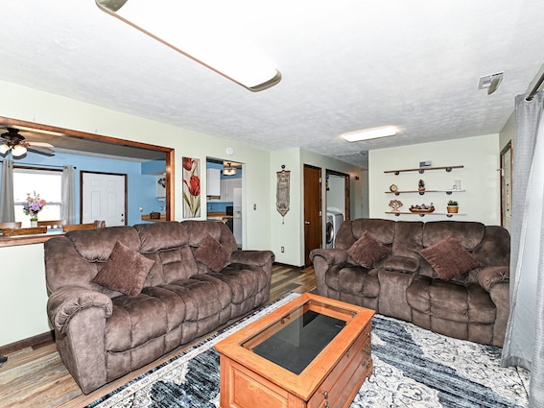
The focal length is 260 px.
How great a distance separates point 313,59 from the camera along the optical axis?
200 centimetres

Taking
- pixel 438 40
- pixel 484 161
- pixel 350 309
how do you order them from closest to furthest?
pixel 438 40
pixel 350 309
pixel 484 161

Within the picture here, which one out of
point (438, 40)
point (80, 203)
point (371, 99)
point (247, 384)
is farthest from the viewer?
point (80, 203)

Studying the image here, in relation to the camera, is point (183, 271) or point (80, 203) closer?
point (183, 271)

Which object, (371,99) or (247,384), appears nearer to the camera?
(247,384)

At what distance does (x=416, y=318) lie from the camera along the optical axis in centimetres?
278

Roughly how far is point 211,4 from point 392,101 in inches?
88.9

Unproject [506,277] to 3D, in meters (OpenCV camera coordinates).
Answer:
(2.06, 0.65, 2.36)

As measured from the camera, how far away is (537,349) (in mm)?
1460

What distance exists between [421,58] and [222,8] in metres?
1.57

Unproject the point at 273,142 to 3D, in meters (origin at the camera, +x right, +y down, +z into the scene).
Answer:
(0.02, -1.14, 4.77)

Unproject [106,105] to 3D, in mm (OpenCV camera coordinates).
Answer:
(-1907, -1132, 2871)

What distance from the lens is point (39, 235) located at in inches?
101

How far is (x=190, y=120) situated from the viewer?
3.46 meters

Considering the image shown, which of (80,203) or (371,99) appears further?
(80,203)

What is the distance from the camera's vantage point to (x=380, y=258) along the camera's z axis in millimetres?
3439

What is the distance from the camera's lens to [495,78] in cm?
238

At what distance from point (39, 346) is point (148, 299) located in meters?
1.31

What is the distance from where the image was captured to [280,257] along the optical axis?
549cm

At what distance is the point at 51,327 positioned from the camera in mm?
2526

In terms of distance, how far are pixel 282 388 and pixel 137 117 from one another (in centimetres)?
340

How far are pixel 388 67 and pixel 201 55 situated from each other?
1517 millimetres

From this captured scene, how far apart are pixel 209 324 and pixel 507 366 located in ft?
8.22
